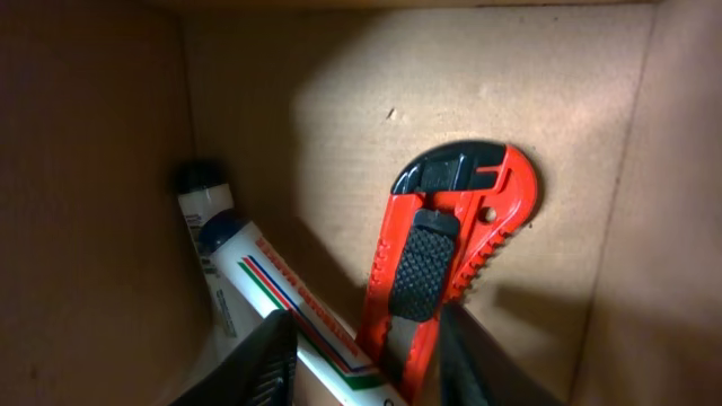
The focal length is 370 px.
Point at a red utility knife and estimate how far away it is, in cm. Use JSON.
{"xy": [463, 197], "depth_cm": 10.5}
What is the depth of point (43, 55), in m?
0.077
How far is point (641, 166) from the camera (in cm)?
9.3
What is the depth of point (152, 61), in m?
0.105
